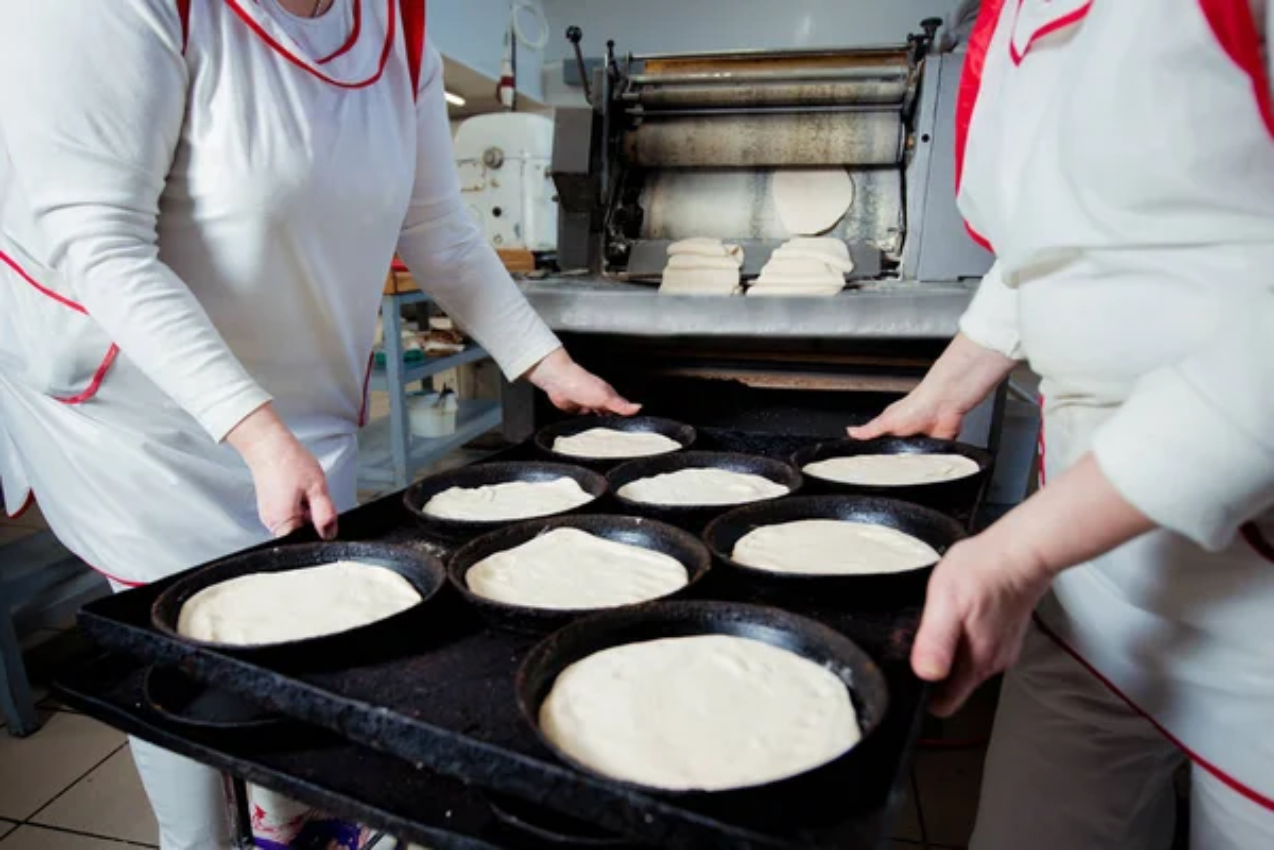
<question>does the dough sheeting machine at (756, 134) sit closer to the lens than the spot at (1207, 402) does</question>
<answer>no</answer>
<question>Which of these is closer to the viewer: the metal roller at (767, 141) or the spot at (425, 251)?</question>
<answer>spot at (425, 251)</answer>
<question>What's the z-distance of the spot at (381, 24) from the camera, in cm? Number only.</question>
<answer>99.6</answer>
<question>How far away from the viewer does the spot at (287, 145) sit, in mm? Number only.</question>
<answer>883</answer>
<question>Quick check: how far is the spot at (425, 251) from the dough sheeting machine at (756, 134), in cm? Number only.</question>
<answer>87.6</answer>
